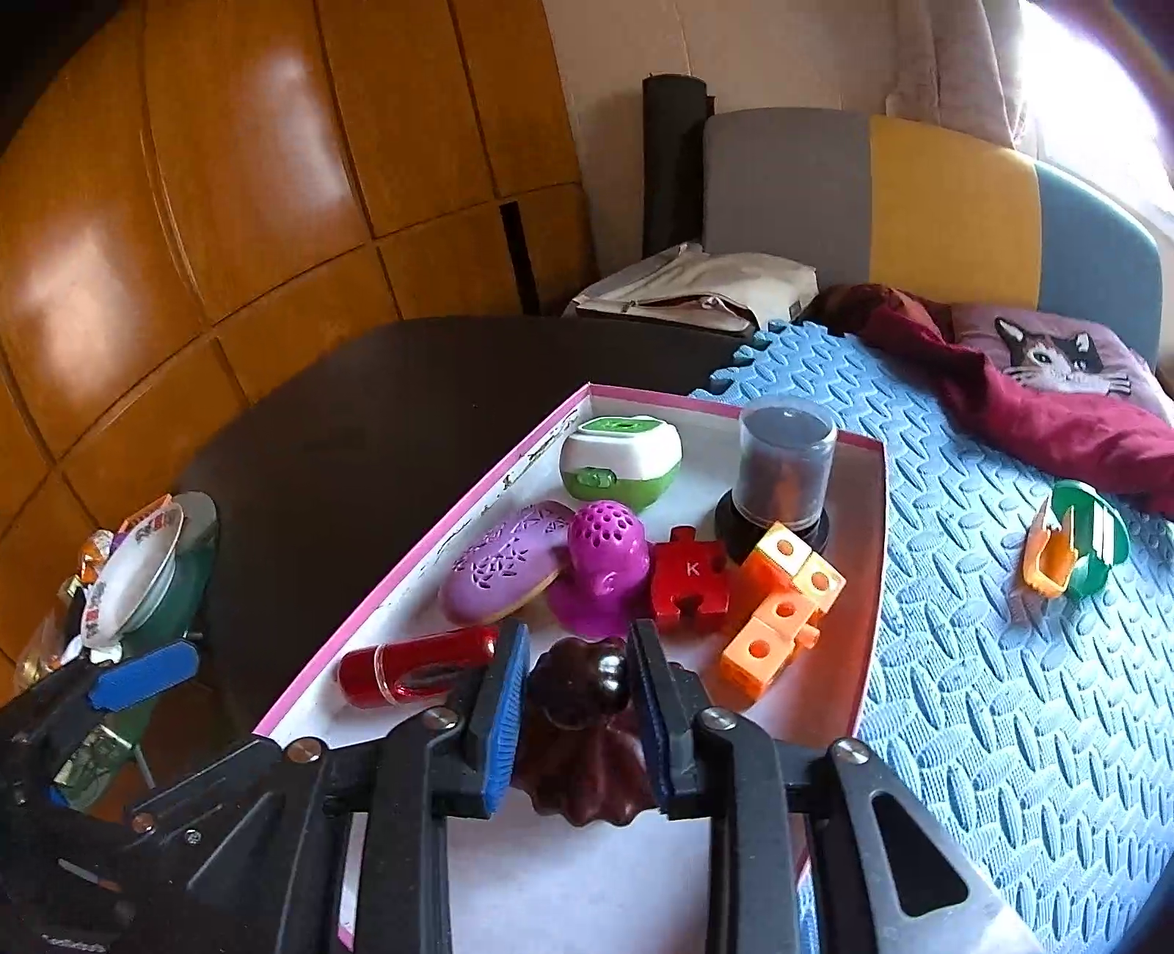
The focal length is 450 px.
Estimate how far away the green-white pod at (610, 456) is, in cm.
20.2
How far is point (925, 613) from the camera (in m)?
0.155
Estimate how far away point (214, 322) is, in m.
0.539
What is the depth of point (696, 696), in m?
0.087
